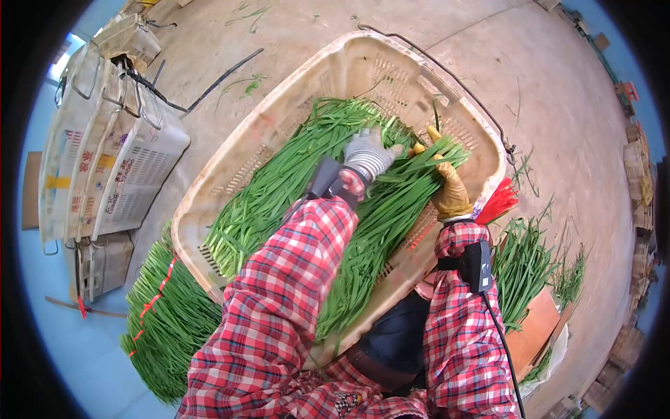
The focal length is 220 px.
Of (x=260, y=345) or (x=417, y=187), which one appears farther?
(x=417, y=187)

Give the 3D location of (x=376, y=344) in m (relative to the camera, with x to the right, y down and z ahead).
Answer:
(0.054, 0.230, 0.318)

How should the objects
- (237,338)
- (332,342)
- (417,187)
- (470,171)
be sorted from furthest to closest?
(470,171) > (332,342) > (417,187) > (237,338)

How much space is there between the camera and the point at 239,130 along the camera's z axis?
36.0cm

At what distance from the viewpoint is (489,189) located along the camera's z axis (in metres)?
0.357

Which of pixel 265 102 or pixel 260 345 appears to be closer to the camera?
pixel 260 345

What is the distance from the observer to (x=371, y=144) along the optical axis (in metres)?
0.385

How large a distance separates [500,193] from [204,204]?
0.728 meters

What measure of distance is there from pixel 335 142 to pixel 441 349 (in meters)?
0.441

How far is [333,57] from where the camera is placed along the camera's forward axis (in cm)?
37.6

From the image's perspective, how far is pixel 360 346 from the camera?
34.7 cm

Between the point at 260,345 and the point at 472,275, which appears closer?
the point at 260,345

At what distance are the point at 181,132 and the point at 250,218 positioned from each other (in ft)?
1.959

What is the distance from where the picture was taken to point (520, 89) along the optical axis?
695 millimetres

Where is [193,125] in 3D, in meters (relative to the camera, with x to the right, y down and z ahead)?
(-0.651, -0.373, 0.699)

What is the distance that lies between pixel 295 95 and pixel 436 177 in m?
0.328

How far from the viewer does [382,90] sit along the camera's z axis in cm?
53.2

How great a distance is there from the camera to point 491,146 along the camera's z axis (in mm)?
370

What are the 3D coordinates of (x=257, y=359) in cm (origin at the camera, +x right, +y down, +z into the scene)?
(-8.1, 13.6, 15.0)

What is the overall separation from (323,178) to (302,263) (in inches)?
4.98

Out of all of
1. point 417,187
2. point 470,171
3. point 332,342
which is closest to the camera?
point 417,187

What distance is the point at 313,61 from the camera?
14.03 inches

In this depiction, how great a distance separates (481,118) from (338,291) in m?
0.471
